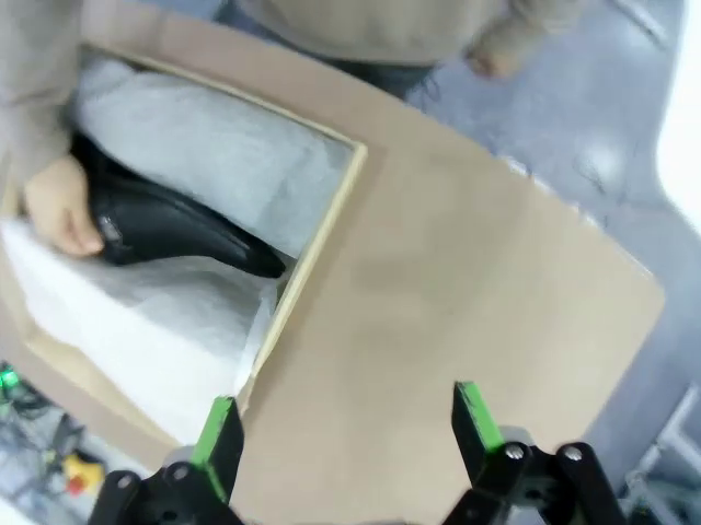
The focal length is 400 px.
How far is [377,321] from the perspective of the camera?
0.43m

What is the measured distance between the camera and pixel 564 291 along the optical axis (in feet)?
1.37

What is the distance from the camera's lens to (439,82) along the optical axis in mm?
1178

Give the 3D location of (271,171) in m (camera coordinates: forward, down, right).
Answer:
(0.320, -0.086, -0.065)

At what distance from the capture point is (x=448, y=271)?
419 millimetres

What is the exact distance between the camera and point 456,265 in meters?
0.42

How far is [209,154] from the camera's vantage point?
1.013 ft

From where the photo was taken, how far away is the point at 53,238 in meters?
0.30

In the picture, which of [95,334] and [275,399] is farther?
[275,399]

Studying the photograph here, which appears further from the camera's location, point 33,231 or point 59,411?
point 59,411

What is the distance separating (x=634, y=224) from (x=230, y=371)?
5.016ft

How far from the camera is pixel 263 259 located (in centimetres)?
36.4

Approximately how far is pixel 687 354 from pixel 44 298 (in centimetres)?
218.4

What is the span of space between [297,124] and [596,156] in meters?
1.32

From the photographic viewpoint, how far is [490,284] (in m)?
0.42

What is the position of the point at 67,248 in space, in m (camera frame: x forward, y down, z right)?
(0.312, -0.024, -0.268)

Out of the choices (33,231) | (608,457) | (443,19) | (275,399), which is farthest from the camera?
(608,457)

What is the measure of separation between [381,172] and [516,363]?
273 millimetres

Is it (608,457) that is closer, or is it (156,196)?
(156,196)

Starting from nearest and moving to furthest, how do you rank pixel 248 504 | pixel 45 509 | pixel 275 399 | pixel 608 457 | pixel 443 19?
1. pixel 443 19
2. pixel 275 399
3. pixel 248 504
4. pixel 45 509
5. pixel 608 457

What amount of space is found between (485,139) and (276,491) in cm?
118.7

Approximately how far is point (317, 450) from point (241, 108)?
40.6 centimetres

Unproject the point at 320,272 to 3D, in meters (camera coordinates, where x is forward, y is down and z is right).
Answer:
(0.425, -0.001, -0.031)
